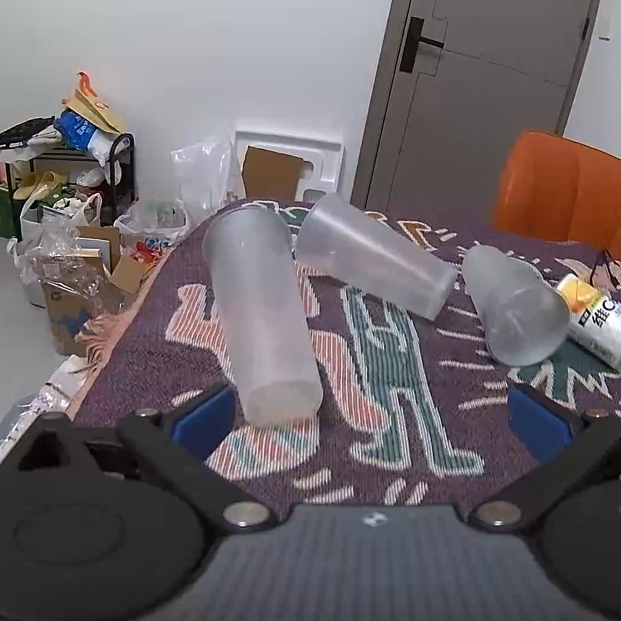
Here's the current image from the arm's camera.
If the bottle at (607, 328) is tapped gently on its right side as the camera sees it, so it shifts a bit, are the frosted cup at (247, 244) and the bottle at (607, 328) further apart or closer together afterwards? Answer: closer together
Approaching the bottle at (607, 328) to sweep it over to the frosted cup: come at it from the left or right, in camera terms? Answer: right
